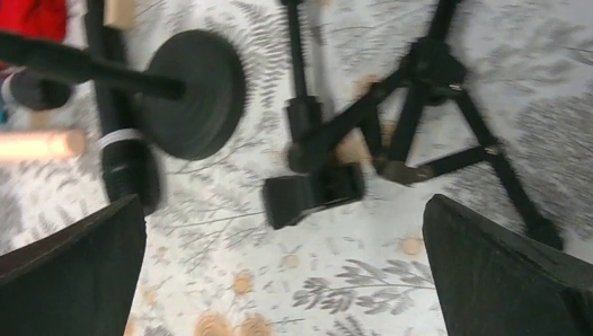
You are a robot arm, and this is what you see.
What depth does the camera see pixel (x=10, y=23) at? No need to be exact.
About 20 in
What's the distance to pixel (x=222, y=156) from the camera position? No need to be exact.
About 15 in
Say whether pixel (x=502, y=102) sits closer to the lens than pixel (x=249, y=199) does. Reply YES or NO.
YES
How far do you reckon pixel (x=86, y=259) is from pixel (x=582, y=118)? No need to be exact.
About 10 in
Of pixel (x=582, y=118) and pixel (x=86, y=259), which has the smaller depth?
Pixel (x=86, y=259)
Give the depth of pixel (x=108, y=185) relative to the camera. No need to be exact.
About 16 in
